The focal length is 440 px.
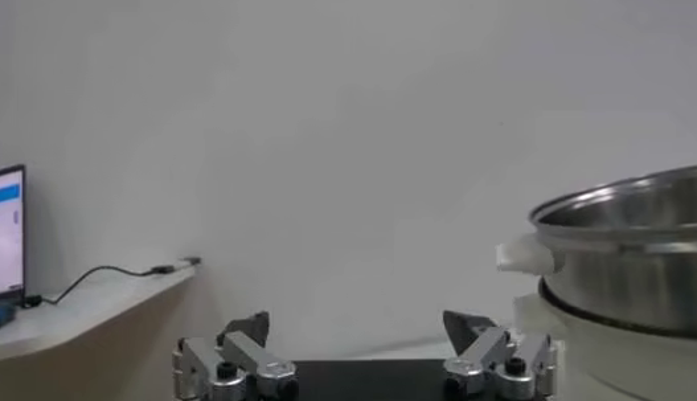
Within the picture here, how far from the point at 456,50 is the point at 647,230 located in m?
0.479

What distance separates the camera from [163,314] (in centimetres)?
77.7

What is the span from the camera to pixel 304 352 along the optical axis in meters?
0.755

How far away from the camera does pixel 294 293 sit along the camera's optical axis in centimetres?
74.8

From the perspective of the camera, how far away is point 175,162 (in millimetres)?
753

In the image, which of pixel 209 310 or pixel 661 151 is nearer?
pixel 661 151

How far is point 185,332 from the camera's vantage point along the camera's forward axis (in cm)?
77.6

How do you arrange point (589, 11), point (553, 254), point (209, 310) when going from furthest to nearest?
point (209, 310)
point (589, 11)
point (553, 254)

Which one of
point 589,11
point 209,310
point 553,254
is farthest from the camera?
point 209,310

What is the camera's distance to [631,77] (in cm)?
66.6

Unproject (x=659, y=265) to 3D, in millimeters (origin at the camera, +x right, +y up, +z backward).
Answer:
(196, -41, -279)

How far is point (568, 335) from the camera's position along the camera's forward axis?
0.367 meters

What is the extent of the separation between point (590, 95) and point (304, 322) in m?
0.578

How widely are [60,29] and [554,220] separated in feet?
2.773

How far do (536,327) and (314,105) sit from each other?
1.579 feet

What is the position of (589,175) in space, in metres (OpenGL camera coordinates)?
(0.368, 0.038, -0.683)

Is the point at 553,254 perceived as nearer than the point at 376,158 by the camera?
Yes

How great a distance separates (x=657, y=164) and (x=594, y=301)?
460mm

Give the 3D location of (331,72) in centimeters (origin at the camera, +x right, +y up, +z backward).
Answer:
(-2.9, 20.6, -71.4)

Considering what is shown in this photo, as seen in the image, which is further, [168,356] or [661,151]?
[168,356]

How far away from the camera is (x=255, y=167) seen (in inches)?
29.07

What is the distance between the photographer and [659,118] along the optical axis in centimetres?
66.5

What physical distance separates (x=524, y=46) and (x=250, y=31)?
432 mm
